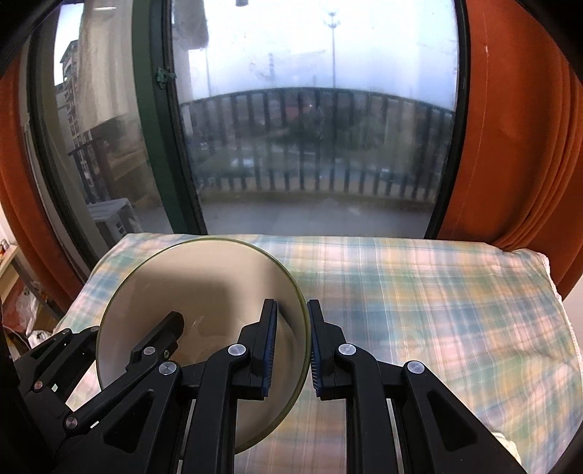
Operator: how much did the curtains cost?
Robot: i can't tell what the curtains cost from a photo.
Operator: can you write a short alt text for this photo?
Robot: a black robot gripper at a pale, rounded object over a plaid cloth, with a window and curtains behind.
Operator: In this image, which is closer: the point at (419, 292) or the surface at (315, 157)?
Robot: The point at (419, 292).
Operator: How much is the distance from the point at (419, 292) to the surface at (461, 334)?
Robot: 103mm.
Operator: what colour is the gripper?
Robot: the gripper is black.
